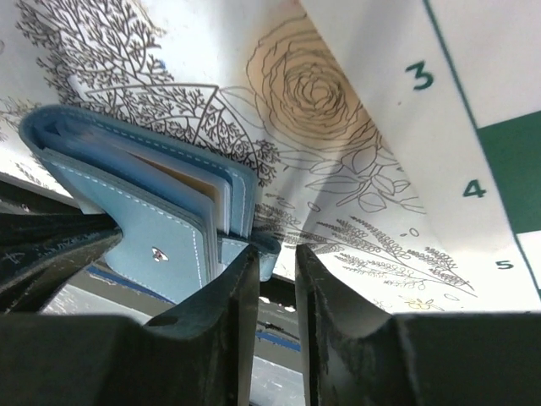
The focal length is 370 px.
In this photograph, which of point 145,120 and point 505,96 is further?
point 145,120

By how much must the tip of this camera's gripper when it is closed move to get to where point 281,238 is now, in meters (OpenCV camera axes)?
(0.002, -0.005, 0.002)

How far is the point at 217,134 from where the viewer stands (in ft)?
0.376

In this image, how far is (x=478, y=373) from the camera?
0.098 feet

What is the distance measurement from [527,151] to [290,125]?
0.191 ft

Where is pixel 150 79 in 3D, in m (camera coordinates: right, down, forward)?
(-0.034, -0.035, 0.106)

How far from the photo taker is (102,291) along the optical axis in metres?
0.293

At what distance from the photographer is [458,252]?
11.8cm

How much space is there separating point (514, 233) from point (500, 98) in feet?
0.153

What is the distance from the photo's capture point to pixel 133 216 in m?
0.131

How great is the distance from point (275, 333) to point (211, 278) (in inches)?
4.80

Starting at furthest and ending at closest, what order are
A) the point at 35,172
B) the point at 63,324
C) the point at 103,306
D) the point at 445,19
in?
the point at 103,306 → the point at 35,172 → the point at 445,19 → the point at 63,324

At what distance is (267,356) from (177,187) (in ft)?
0.709

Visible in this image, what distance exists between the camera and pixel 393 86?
0.081m

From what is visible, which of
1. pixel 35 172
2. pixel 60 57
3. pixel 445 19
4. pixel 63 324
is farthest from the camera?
pixel 35 172

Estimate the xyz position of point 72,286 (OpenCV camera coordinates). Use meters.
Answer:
(-0.168, 0.071, 0.312)

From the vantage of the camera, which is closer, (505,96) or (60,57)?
(505,96)

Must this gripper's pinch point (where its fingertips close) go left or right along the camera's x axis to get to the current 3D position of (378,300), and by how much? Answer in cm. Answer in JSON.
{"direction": "right", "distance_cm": 4.7}

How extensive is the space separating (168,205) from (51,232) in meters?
0.052

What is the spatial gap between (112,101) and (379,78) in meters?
0.084

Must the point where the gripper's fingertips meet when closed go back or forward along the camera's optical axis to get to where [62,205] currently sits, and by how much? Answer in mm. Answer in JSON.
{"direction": "forward", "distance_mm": 55}

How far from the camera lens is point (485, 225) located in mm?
104

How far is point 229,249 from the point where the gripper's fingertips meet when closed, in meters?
0.020

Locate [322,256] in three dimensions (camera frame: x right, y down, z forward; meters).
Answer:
(0.022, 0.022, 0.151)

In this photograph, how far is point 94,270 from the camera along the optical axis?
0.855 feet

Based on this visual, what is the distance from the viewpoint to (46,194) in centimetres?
20.2

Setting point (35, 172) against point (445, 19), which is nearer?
point (445, 19)
